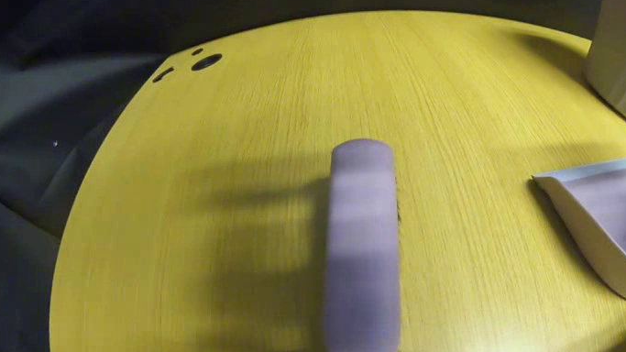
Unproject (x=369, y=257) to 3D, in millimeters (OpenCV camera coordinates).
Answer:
(22, 36, 110)

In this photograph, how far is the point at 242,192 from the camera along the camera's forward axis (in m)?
0.237

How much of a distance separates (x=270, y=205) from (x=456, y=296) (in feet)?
0.497

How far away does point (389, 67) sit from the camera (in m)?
0.320

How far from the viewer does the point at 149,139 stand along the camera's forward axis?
33.3 cm

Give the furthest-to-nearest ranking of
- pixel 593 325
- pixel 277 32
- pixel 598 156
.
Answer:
pixel 277 32
pixel 598 156
pixel 593 325

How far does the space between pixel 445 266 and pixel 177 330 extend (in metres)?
0.198

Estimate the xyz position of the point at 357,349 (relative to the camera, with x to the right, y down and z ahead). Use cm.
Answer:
(1.5, 7.2, 8.9)

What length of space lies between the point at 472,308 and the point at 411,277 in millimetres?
46

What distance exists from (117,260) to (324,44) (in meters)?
0.393

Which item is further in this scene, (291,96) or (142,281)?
(291,96)

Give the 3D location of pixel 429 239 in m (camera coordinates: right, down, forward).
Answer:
(0.077, 0.046, 0.178)

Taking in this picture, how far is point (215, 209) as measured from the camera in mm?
232

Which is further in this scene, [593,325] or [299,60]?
[299,60]

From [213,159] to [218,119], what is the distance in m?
0.071

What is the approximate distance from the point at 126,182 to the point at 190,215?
0.131 metres

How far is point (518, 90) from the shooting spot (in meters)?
0.264

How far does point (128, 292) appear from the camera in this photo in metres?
0.201

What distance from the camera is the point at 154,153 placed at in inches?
12.18

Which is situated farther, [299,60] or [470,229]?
[299,60]

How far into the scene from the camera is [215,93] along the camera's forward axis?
14.21 inches

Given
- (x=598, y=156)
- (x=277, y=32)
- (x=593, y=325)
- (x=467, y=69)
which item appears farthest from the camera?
(x=277, y=32)

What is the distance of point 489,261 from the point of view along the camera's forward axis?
0.157 m
